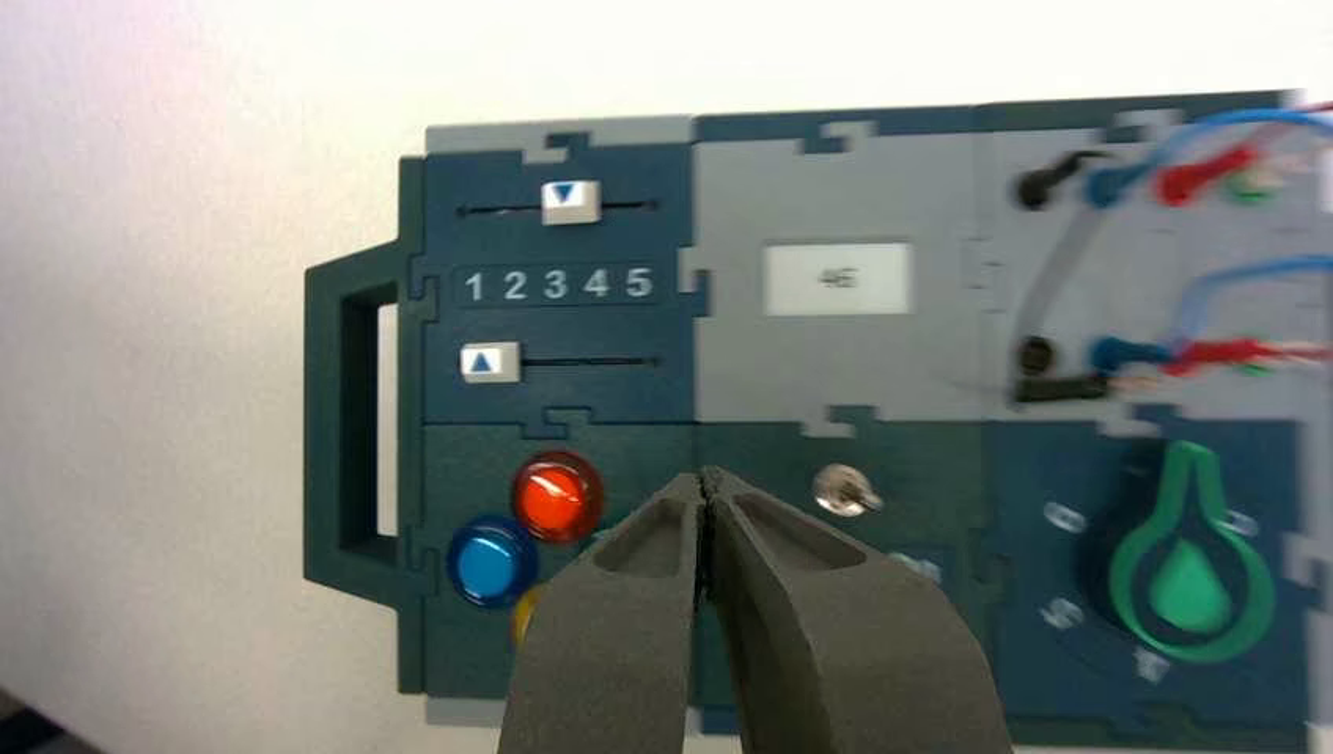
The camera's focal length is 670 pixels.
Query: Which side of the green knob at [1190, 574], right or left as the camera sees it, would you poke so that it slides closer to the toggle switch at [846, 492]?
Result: right
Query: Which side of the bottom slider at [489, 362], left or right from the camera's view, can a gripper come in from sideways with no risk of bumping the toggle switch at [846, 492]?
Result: left
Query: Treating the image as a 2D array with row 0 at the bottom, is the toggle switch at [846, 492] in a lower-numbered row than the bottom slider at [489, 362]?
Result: yes
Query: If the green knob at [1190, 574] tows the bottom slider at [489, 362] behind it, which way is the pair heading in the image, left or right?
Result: right
